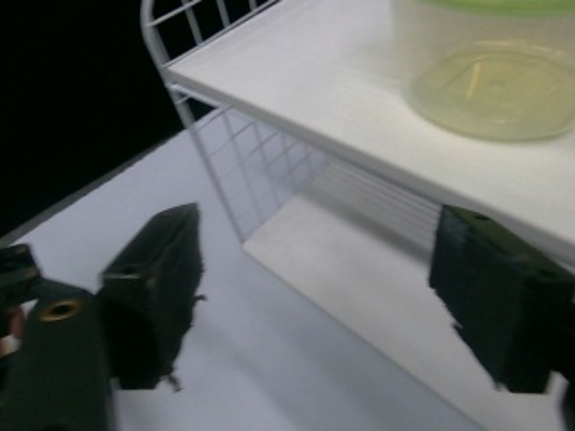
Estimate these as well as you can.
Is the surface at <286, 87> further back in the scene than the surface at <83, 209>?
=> No.
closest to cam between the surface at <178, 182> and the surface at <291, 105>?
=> The surface at <291, 105>.
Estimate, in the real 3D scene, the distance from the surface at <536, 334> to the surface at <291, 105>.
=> Approx. 151 millimetres.
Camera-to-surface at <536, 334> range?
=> Approx. 71 millimetres.
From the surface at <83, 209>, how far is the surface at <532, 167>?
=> Approx. 480 millimetres.
